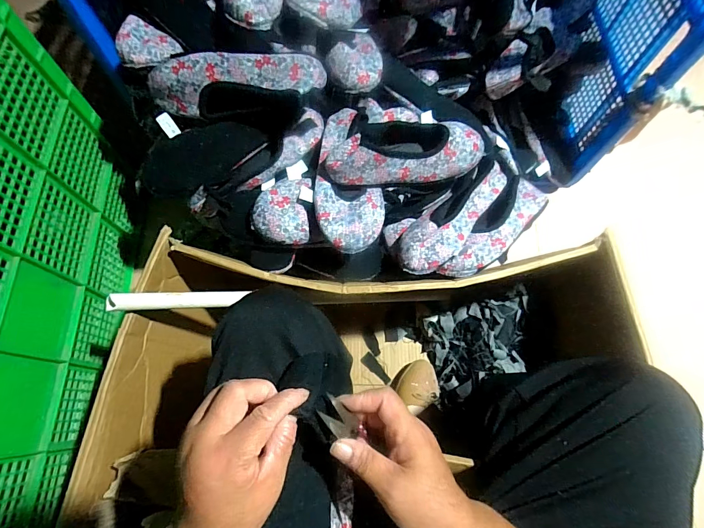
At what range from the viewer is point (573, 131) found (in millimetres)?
955

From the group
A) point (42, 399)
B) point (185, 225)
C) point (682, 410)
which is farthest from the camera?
point (185, 225)

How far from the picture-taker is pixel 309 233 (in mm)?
570

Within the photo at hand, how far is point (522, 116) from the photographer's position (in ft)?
2.959

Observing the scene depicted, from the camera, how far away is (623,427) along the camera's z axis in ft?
1.325

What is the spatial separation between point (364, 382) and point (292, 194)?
430 millimetres

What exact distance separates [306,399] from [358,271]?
0.372 m

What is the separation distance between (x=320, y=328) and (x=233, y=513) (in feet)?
0.643

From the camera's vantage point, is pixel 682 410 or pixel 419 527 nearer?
pixel 419 527

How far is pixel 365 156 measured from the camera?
53.3 centimetres

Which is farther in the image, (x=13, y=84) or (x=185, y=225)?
(x=185, y=225)

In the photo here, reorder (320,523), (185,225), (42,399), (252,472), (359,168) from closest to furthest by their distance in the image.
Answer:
(252,472), (320,523), (359,168), (42,399), (185,225)

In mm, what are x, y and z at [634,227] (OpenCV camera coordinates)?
(1042, -134, 1375)

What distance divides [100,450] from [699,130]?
1.722 metres

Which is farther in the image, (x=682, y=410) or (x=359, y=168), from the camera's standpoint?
(x=359, y=168)

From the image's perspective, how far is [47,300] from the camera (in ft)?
2.029

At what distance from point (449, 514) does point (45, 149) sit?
801 mm

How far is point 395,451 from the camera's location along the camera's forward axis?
0.298 metres

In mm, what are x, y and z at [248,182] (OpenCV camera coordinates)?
(-167, -131, 601)

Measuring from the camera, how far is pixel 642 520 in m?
0.371

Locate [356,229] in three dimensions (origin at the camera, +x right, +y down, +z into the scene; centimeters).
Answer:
(0.7, -5.0, 53.9)

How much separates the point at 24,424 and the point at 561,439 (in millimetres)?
751

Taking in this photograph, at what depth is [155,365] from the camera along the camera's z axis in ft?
1.975
